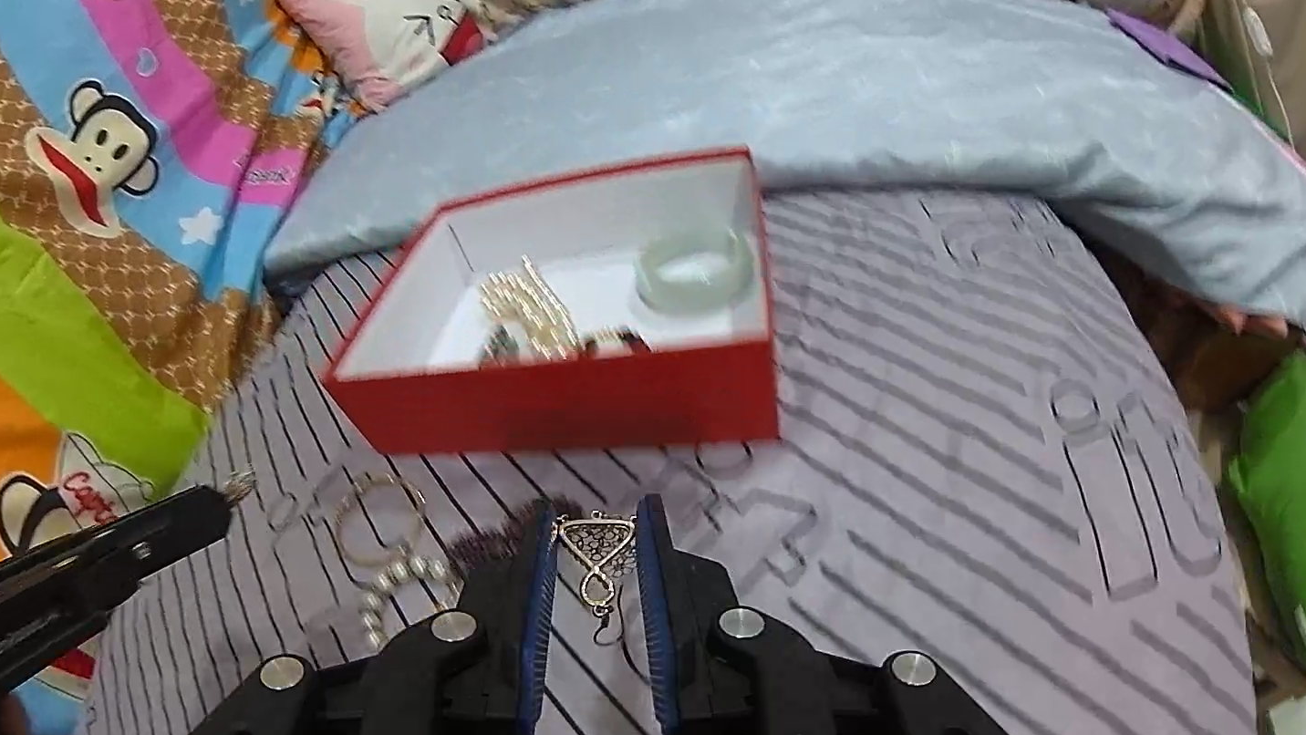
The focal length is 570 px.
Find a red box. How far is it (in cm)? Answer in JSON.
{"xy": [409, 381], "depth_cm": 26.2}
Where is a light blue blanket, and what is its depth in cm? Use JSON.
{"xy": [901, 73], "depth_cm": 43.9}
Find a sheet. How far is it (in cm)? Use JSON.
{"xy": [987, 489], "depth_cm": 19.4}
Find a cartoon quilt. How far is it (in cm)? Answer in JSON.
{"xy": [166, 73], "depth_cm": 51.7}
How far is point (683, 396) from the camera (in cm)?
23.7
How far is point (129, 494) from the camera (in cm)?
35.9
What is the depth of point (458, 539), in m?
0.265
